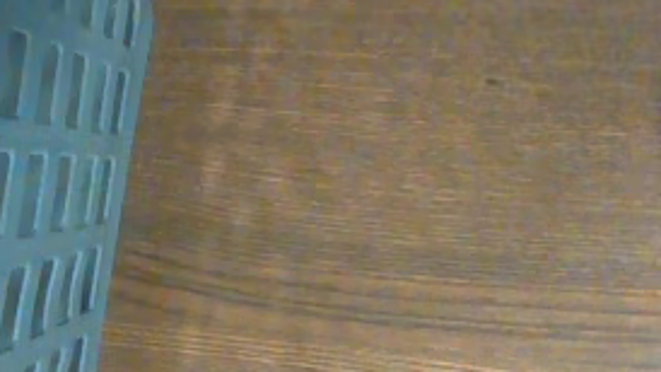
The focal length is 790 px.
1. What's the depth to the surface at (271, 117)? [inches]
14.4 inches.
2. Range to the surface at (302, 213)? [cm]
36.2 centimeters.
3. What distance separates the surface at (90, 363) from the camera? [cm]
36.4 centimeters.
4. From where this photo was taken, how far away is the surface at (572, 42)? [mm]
342 millimeters.
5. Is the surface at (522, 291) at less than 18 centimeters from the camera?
No.
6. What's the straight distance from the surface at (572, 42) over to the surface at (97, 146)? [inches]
8.2 inches.
